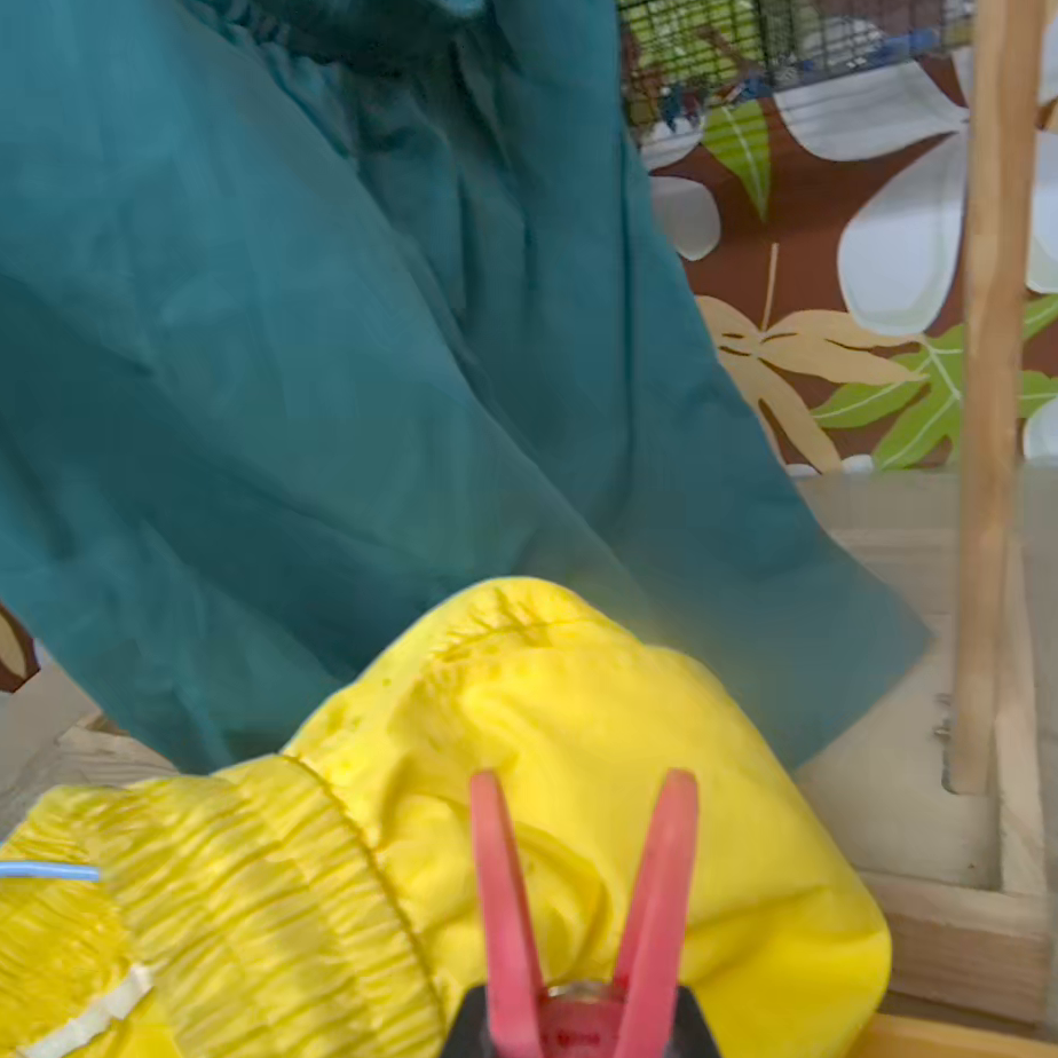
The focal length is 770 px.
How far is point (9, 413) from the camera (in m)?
0.17
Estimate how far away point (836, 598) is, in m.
0.44
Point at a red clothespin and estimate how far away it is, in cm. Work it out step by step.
Position in the image: (578, 1042)
Opposite edges: (489, 1025), (672, 1024)
Apparent size = √((672 − 489)² + (1025 − 1024)²) = 183 px
Physical size ≈ 1.9 cm
Depth = focal length × physical size ÷ apparent size = 770 × 1.9 ÷ 183 = 8.0 cm
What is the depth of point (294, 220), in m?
0.18
